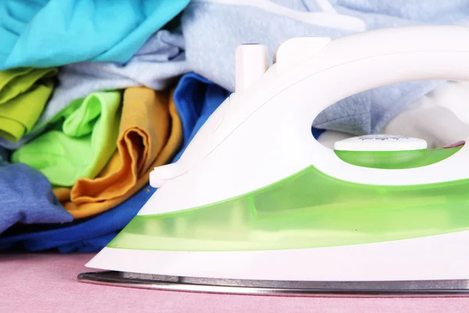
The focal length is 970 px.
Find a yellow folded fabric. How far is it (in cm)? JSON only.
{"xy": [130, 154], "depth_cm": 62.3}
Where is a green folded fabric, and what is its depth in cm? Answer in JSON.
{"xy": [76, 140], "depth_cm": 66.0}
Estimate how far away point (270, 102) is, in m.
0.551
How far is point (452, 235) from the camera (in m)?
0.531
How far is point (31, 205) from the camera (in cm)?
59.6
